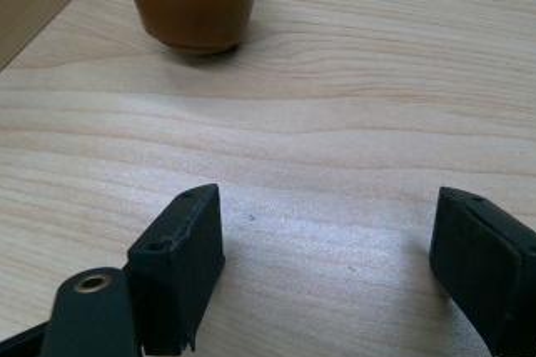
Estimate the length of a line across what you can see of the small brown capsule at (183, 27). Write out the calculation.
True size: about 3.6 cm
Edge pixels: (144, 27), (246, 27)
Apparent size = 246 - 144 = 102 px
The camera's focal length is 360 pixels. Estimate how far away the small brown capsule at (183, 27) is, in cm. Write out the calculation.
Distance = focal length * true size / apparent size = 360 * 3.6 / 102 = 12.7 cm
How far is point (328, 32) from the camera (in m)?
0.155
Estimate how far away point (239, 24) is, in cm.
13.3
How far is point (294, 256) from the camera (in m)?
0.106
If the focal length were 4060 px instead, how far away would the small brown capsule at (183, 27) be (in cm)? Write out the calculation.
Distance = focal length * true size / apparent size = 4060 * 3.6 / 102 = 143.3 cm
